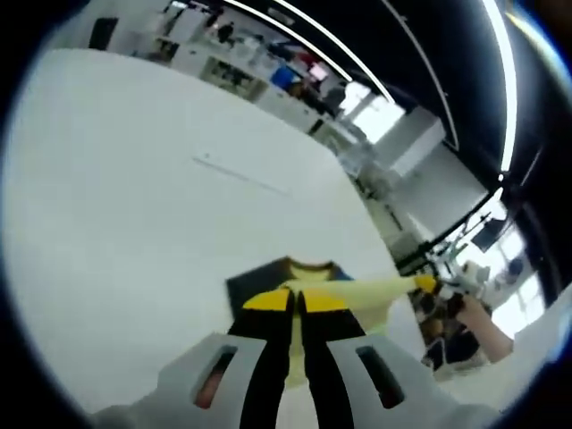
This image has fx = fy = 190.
1. Report the depth value at the point at (166, 135). No need to be exact.
Maybe 326 mm.
2. I need to know: is the point at (277, 150) over 1000 mm from the camera?
no
3. Camera distance of the point at (331, 262)? No need to be exact.
The camera is 398 mm from the point at (331, 262).
